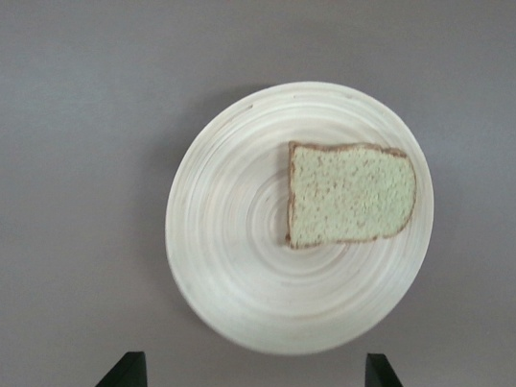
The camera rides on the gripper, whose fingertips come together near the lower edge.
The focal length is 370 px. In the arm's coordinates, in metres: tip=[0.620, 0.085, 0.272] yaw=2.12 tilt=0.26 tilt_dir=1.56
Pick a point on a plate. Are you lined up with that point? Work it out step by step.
Plate: pixel (238, 241)
Spot straight below the gripper: (218, 242)
Gap right in the image ≈ 0.022 m
Gap up in the image ≈ -0.002 m
Image right, in the arm's axes = (cos(yaw), sin(yaw)) = (cos(2.12), sin(2.12)) = (-0.522, 0.853)
Image up, in the arm's axes = (-sin(yaw), cos(yaw)) = (-0.853, -0.522)
Move = gap right * image right + gap up * image up = 0.022 * (-0.522, 0.853) + (-0.002) * (-0.853, -0.522) = (-0.010, 0.020) m
New position = tip + move = (0.620, 0.085) + (-0.010, 0.020) = (0.610, 0.105) m
Length of the move = sqrt((-0.010)^2 + 0.020^2) = 0.022 m
Lined up (within 0.02 m)? 0.022 >= 0.02, so no
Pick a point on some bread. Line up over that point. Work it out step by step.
Bread: pixel (352, 195)
Spot straight below the gripper: (218, 242)
Gap right in the image ≈ 0.148 m
Gap up in the image ≈ 0.046 m
Image right, in the arm's axes = (cos(yaw), sin(yaw)) = (cos(2.12), sin(2.12)) = (-0.522, 0.853)
Image up, in the arm's axes = (-sin(yaw), cos(yaw)) = (-0.853, -0.522)
Move = gap right * image right + gap up * image up = 0.148 * (-0.522, 0.853) + 0.046 * (-0.853, -0.522) = (-0.116, 0.102) m
New position = tip + move = (0.620, 0.085) + (-0.116, 0.102) = (0.504, 0.187) m
Length of the move = sqrt((-0.116)^2 + 0.102^2) = 0.154 m
Lined up before the move (within 0.02 m)? 0.154 >= 0.02, so no
